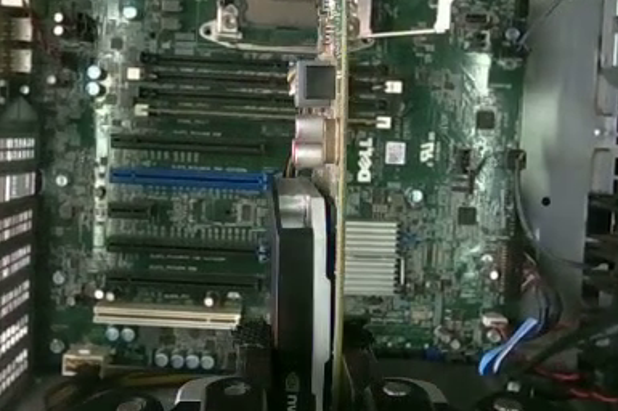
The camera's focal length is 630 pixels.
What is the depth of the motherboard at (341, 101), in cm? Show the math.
True size: about 29.2 cm
Edges: (31, 101), (519, 101)
Size in pixels = 519 - 31 = 488 px
Distance from the camera = focal length * true size / size in pixels = 630 * 29.2 / 488 = 37.7 cm
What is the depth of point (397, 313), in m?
0.38
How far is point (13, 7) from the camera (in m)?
0.35
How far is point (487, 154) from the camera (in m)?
0.38
